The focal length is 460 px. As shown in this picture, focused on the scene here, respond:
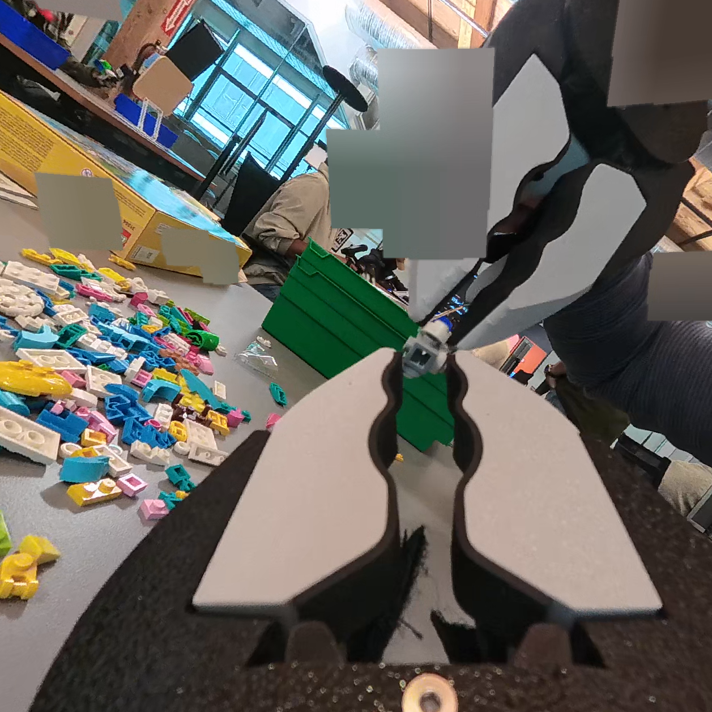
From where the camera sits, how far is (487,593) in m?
0.066

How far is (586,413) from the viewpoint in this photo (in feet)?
6.288

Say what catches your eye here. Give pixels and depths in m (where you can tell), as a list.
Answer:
- yellow box [58,162]
- green crate [346,315]: 0.575 m

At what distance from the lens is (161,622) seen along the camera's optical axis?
63 mm

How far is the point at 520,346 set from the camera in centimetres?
444.2

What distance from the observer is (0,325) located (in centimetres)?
24.4

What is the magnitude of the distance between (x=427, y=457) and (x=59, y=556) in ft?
1.463

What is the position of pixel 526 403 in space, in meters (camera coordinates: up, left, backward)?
(-0.011, -0.040, -0.099)

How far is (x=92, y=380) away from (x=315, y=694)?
0.772 ft

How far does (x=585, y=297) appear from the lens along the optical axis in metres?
0.308

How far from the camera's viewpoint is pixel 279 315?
0.603 meters

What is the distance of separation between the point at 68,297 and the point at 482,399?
12.01 inches

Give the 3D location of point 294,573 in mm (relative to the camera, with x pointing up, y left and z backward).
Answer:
(-32, 8, -67)

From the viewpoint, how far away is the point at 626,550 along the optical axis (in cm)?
6.3
